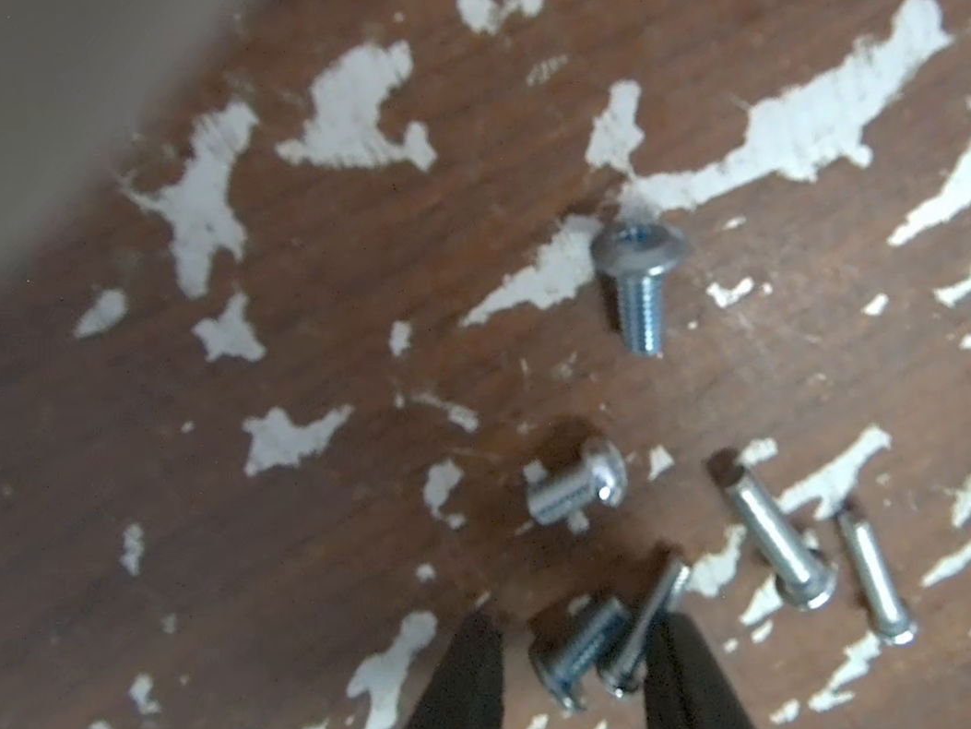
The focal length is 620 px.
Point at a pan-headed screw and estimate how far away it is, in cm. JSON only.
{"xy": [591, 480], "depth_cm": 8.2}
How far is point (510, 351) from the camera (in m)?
0.082
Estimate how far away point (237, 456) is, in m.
0.081
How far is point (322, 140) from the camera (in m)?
0.070
